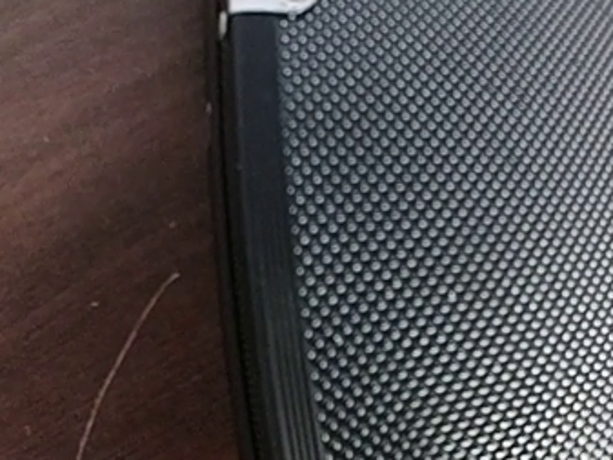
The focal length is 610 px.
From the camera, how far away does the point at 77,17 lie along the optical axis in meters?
0.156

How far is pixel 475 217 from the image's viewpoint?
10.3 centimetres

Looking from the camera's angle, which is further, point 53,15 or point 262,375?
point 53,15

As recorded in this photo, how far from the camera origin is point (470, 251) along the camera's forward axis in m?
0.101

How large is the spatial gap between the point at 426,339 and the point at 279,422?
0.027 meters

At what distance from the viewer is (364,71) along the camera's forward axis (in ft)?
0.348

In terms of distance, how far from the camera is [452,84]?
0.357 feet

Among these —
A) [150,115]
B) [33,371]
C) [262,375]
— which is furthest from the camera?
[150,115]

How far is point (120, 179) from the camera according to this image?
0.488 feet

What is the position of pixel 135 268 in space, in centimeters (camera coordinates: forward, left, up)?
(14.4, 4.1, -0.9)

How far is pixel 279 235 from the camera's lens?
96 millimetres

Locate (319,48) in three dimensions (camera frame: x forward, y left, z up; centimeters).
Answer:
(10.5, -0.2, 3.2)

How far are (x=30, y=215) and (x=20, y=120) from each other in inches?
0.99

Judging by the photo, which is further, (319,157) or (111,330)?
(111,330)

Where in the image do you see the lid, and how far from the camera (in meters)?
[548,175], 0.108 meters

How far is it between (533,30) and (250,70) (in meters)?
0.060

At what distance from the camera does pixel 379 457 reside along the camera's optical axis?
90mm

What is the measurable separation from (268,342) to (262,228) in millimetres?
18
